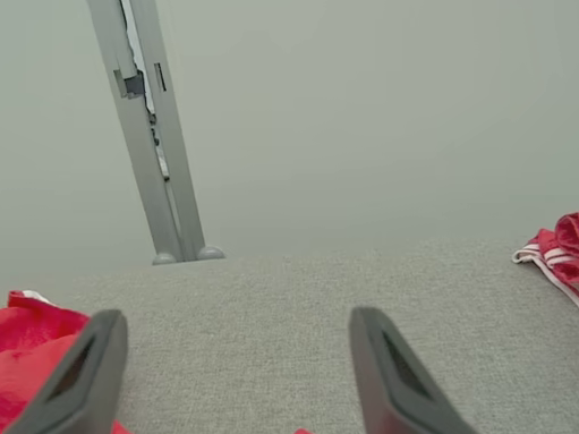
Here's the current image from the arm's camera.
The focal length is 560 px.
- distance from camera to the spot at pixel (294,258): 46.0 cm
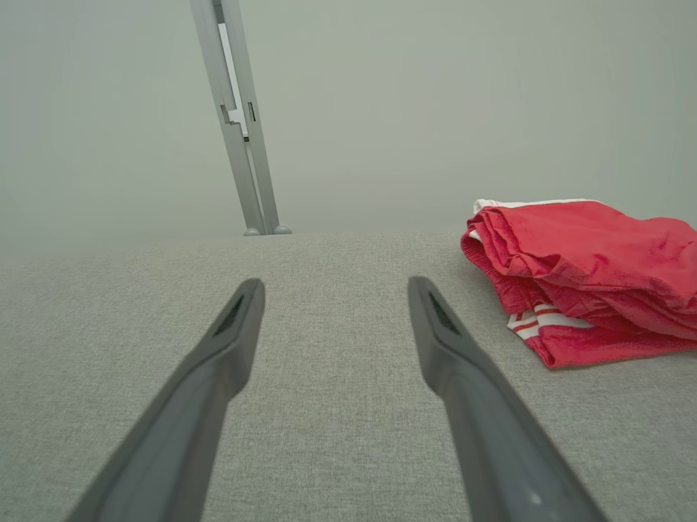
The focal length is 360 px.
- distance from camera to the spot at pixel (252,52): 62.9 cm
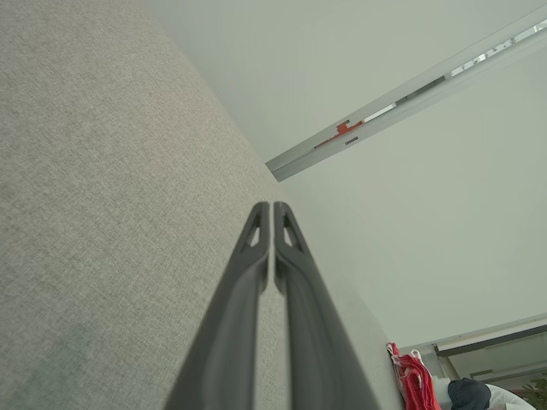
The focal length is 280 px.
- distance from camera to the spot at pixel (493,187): 76.2 cm
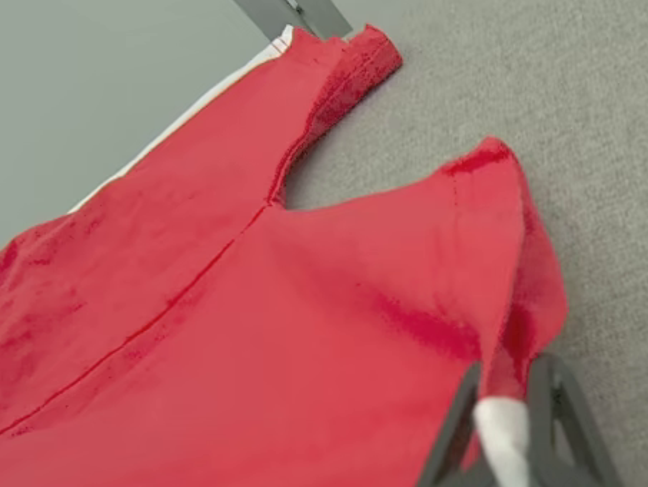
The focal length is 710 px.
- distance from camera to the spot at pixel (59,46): 80.8 cm
